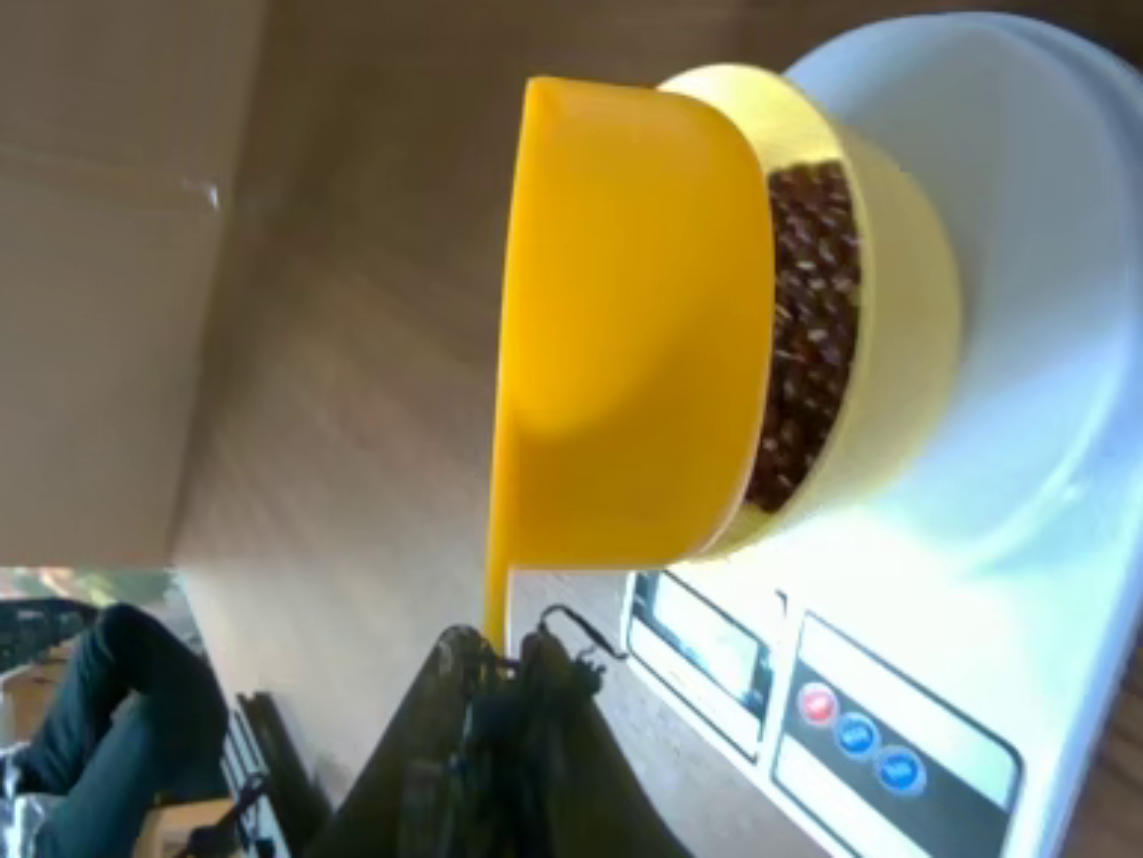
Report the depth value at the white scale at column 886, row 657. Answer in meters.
about 0.242 m
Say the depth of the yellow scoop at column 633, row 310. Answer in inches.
about 4.0 in
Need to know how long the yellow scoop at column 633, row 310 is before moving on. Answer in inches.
about 2.2 in
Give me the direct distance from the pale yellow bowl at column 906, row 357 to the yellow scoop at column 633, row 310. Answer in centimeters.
about 11.6 cm
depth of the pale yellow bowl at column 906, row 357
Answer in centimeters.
about 19.4 cm
